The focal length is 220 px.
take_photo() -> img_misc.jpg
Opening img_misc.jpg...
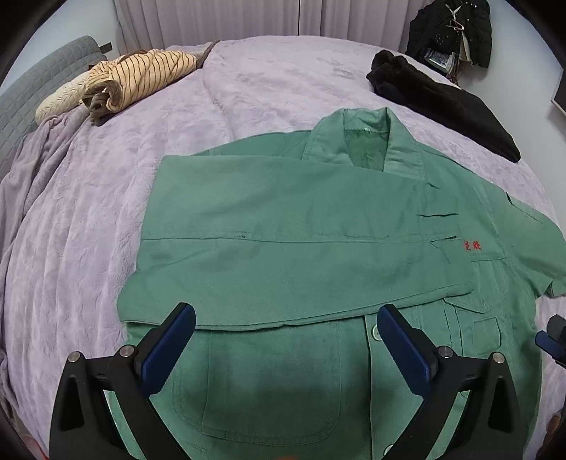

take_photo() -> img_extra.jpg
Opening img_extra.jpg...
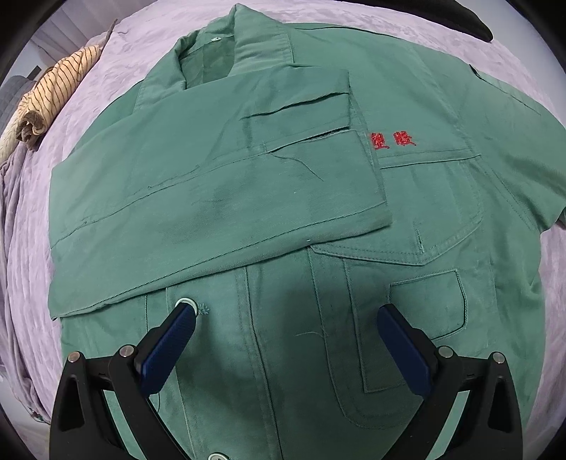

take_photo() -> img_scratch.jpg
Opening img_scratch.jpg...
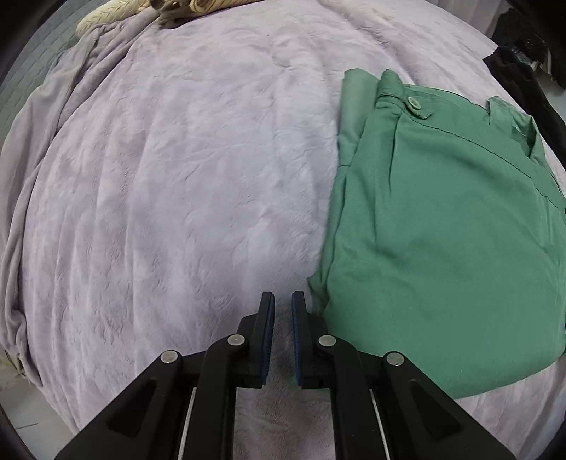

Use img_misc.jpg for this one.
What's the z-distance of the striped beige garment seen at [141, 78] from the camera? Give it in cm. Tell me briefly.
Close to 42.4 cm.
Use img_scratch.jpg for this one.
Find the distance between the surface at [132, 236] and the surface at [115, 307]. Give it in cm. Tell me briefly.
Around 6.9 cm.
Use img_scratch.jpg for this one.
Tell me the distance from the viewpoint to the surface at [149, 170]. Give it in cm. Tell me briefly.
The surface at [149, 170] sits about 18.7 cm away.
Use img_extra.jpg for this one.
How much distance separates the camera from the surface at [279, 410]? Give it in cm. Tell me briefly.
Maybe 9.5 cm.
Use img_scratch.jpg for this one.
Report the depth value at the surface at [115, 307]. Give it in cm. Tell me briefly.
15.0 cm.
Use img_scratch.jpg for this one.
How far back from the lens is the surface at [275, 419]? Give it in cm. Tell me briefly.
12.1 cm or so.
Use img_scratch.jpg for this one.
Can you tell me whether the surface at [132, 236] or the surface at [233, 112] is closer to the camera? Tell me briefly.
Looks like the surface at [132, 236].
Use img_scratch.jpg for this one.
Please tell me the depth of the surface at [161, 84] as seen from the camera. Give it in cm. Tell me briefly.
Looks like 23.1 cm.
